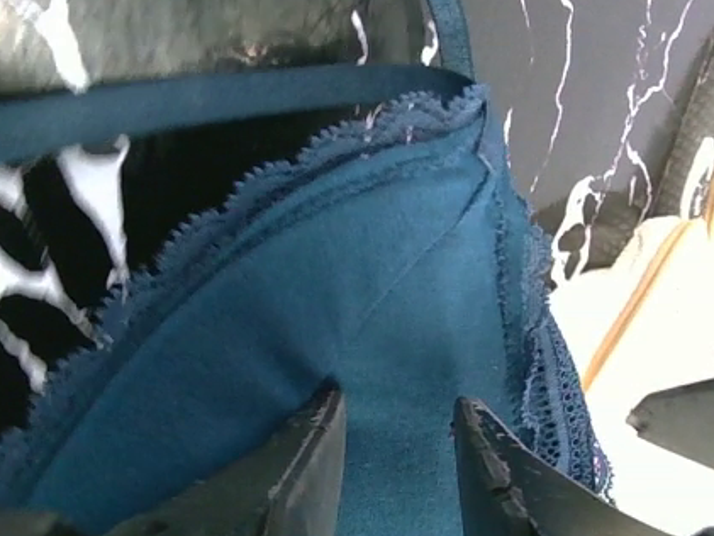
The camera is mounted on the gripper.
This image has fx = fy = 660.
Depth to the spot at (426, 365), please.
About 13.2 centimetres.
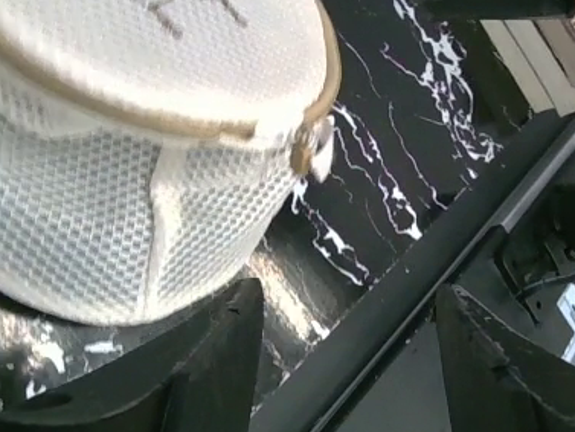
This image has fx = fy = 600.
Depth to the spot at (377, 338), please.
About 37.8 centimetres.
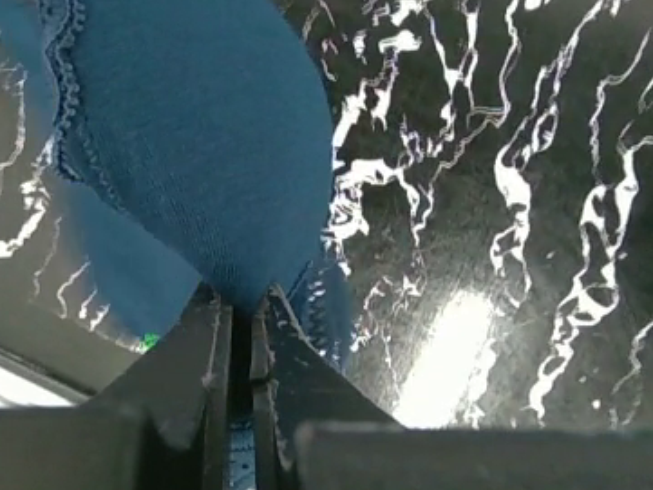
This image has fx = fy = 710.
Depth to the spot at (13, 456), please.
About 3.2 centimetres.
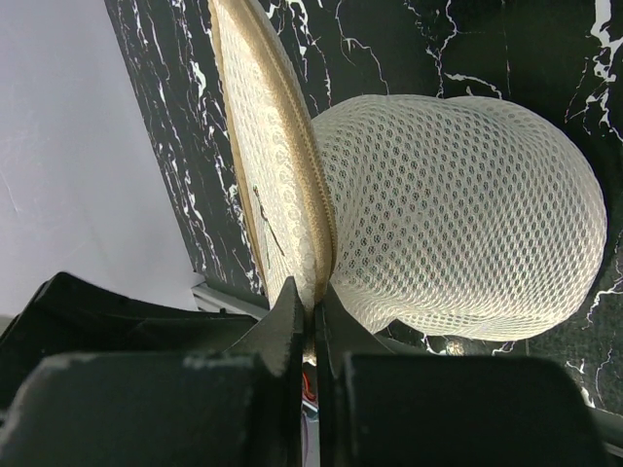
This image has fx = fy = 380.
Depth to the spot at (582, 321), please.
About 22.1 centimetres.
